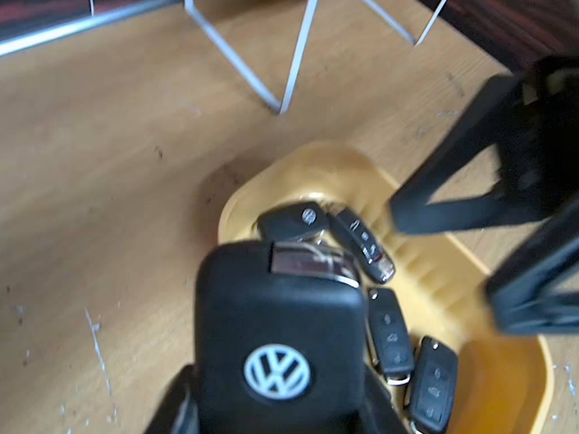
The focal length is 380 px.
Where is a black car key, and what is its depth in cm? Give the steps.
Position in the image: (430, 400)
Endpoints: (409, 384), (453, 394)
Size in pixels = sqrt((453 - 409)**2 + (394 - 384)**2) = 45 px
True size ~ 3.5 cm
Depth = focal length * true size / size in pixels = 380 * 3.5 / 45 = 29.6 cm
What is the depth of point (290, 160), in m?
0.32
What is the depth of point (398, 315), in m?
0.32
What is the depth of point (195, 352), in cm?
7.4
